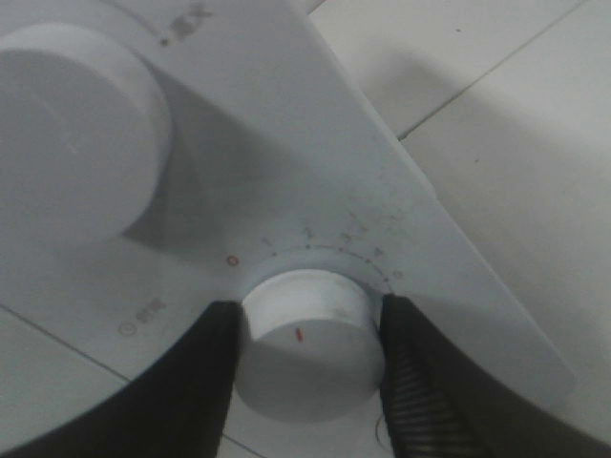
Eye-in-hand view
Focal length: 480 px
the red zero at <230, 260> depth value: 4.5in
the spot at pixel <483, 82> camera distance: 14.2in
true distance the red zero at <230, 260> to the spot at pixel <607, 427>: 5.7in
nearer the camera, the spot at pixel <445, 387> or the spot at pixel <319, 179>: the spot at pixel <445, 387>
